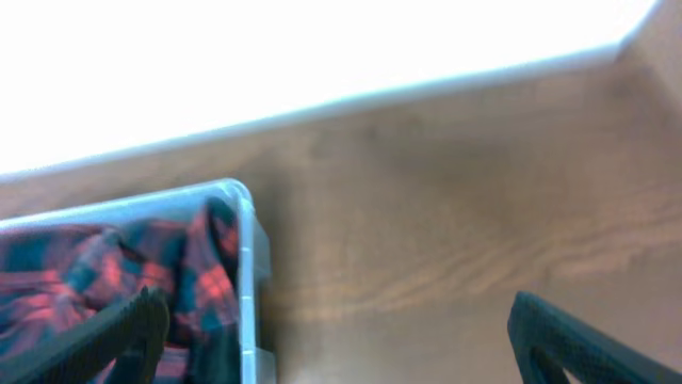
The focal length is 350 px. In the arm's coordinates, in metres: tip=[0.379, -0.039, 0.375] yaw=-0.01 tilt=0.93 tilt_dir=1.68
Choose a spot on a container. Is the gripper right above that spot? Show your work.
Container: pixel (172, 204)
Going straight down, the gripper lands at: (385, 364)
Error right in the picture ~ -0.236 m
Error up in the picture ~ 0.163 m
Picture right, in the arm's axes = (cos(yaw), sin(yaw)) = (cos(-0.01), sin(-0.01)) = (1.000, -0.010)
Picture up, in the arm's axes = (-sin(yaw), cos(yaw)) = (0.010, 1.000)
Move = error right * picture right + error up * picture up = -0.236 * (1.000, -0.010) + 0.163 * (0.010, 1.000) = (-0.234, 0.165) m
Target = tip + move = (0.379, -0.039) + (-0.234, 0.165) = (0.145, 0.126) m
Distance to move = sqrt((-0.234)**2 + 0.165**2) = 0.286 m
Lined up (within 0.02 m)? 0.286 >= 0.02, so no
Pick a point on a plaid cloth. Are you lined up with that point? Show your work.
Plaid cloth: pixel (75, 267)
Going straight down, the gripper lands at: (385, 364)
Error right in the picture ~ -0.319 m
Error up in the picture ~ 0.085 m
Picture right, in the arm's axes = (cos(yaw), sin(yaw)) = (cos(-0.01), sin(-0.01)) = (1.000, -0.010)
Picture up, in the arm's axes = (-sin(yaw), cos(yaw)) = (0.010, 1.000)
Move = error right * picture right + error up * picture up = -0.319 * (1.000, -0.010) + 0.085 * (0.010, 1.000) = (-0.318, 0.088) m
Target = tip + move = (0.379, -0.039) + (-0.318, 0.088) = (0.061, 0.049) m
Distance to move = sqrt((-0.318)**2 + 0.088**2) = 0.330 m
Lined up (within 0.02 m)? 0.330 >= 0.02, so no
